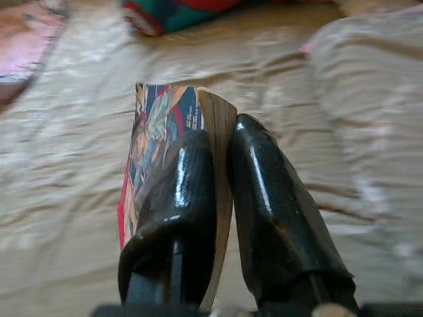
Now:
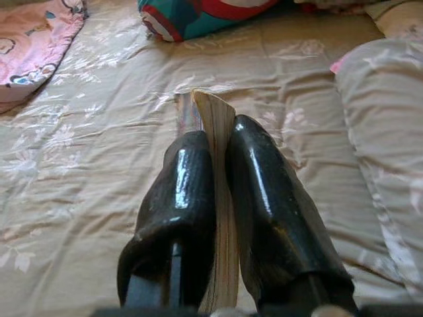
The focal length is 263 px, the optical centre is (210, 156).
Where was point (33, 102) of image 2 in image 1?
[20, 99]
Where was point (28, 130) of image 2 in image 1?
[16, 125]
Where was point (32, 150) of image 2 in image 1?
[22, 143]
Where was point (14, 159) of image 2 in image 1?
[5, 153]
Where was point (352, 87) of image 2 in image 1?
[322, 61]
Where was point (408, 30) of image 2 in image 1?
[368, 10]
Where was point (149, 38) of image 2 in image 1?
[130, 34]
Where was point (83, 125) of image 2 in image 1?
[73, 116]
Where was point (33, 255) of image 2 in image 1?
[33, 236]
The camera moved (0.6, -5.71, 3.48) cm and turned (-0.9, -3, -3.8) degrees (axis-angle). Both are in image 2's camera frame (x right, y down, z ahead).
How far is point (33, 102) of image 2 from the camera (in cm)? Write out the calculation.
Match in image 1: (20, 99)
Lens distortion: small
Without the rotation = (20, 99) rotated by (0.9, 3, 3.8) degrees = (44, 85)
Disparity in y = 85 - 102 = -17 px
Pixels from centre = 85 - 156 = -71 px
Depth = (focal length * move down - pixels from centre * move ahead) / disparity = (263 * (-5.71) - (-71) * 3.48) / (-17) = (-1501.73 - (-247.08)) / (-17) = -1254.65 / (-17) = 73.8 cm
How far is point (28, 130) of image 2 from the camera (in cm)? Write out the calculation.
Match in image 1: (16, 125)
Lens distortion: small
Without the rotation = (16, 125) rotated by (0.9, 3, 3.8) degrees = (39, 110)
Disparity in y = 110 - 130 = -20 px
Pixels from centre = 110 - 156 = -46 px
Depth = (focal length * move down - pixels from centre * move ahead) / disparity = (263 * (-5.71) - (-46) * 3.48) / (-20) = (-1501.73 - (-160.08)) / (-20) = -1341.65 / (-20) = 67.1 cm
